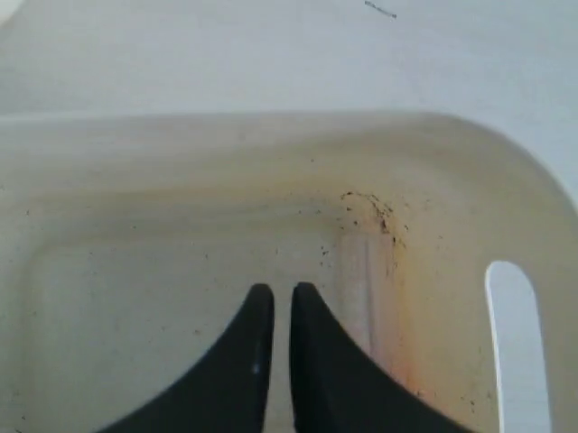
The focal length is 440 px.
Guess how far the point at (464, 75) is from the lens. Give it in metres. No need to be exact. 0.28 m
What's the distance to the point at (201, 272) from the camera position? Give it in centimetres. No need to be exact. 25 cm
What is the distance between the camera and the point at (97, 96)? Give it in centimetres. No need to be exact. 25 cm
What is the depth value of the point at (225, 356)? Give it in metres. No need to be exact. 0.08 m
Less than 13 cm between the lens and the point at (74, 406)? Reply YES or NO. NO
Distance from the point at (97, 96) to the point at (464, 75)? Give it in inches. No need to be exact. 9 in
